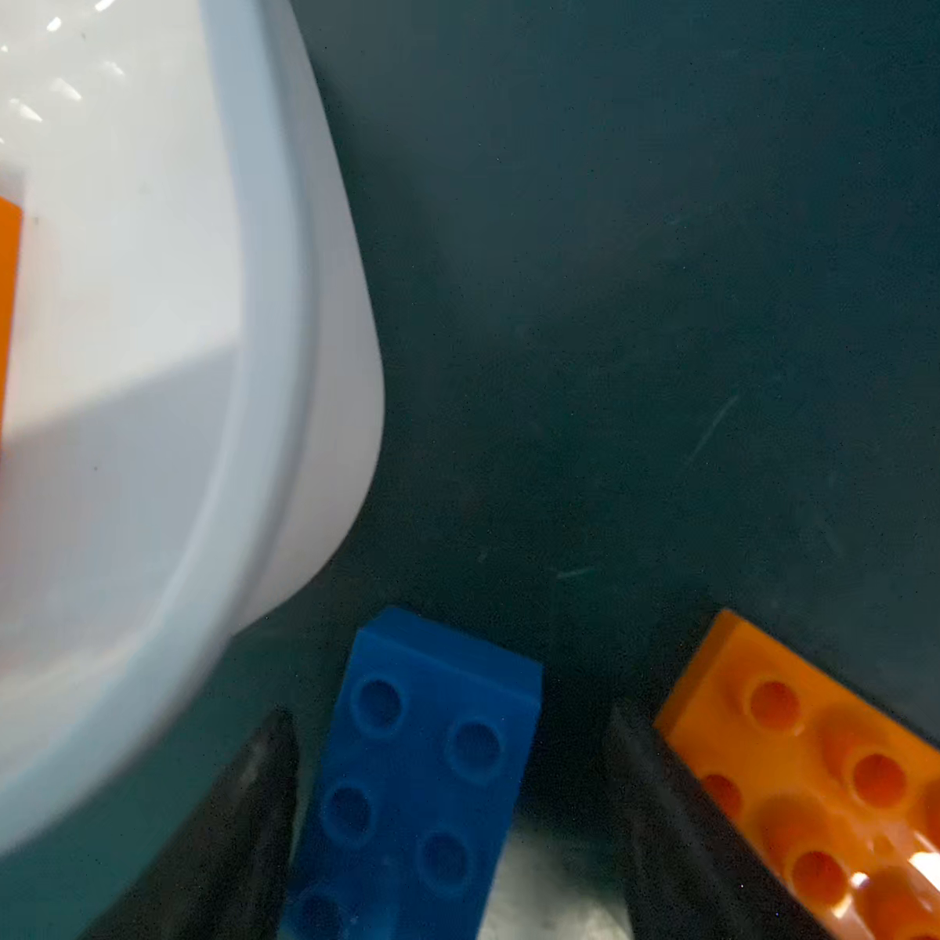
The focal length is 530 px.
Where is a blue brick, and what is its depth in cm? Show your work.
Location: (439, 699)
Opposite edges: (320, 766), (511, 817)
Size in pixels = sqrt((511 - 320)^2 + (817 - 766)^2) = 198 px
Actual size: about 3.1 cm
Depth = focal length * actual size / size in pixels = 530 * 3.1 / 198 = 8.3 cm
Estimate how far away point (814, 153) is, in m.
0.101
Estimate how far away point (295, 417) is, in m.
0.049
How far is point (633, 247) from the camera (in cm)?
10.6
